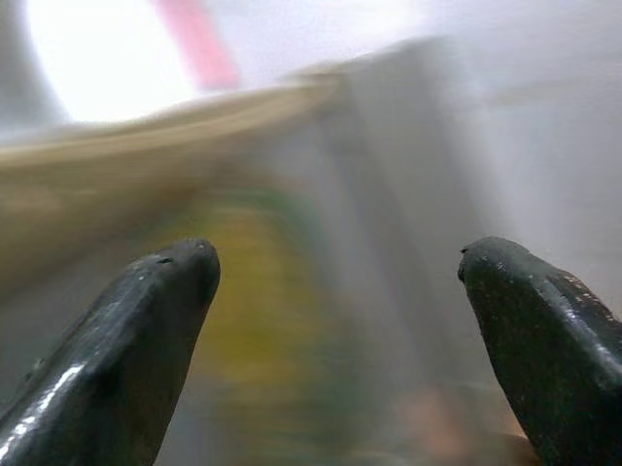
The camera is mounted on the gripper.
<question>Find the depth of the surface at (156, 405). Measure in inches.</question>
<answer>The depth is 2.9 in.</answer>
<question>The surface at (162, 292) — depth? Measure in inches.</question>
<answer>I'd say 2.8 in.</answer>
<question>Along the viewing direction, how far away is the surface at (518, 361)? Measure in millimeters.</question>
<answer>77 mm.</answer>
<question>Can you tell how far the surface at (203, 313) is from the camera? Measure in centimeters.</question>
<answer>The depth is 9.9 cm.</answer>
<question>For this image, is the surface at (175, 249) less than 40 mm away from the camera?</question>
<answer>No.</answer>
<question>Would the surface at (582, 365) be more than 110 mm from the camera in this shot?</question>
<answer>No.</answer>
